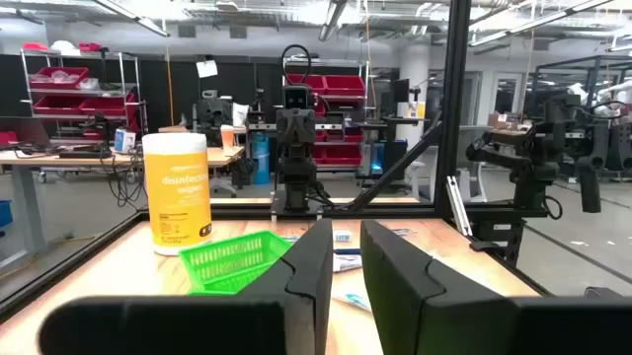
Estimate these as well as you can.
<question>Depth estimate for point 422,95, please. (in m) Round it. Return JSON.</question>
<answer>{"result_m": 4.3}</answer>
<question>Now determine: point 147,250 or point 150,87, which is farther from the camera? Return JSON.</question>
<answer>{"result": "point 150,87"}</answer>
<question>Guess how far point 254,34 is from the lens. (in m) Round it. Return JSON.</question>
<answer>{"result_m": 4.7}</answer>
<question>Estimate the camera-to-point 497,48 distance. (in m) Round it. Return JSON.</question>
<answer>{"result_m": 4.7}</answer>
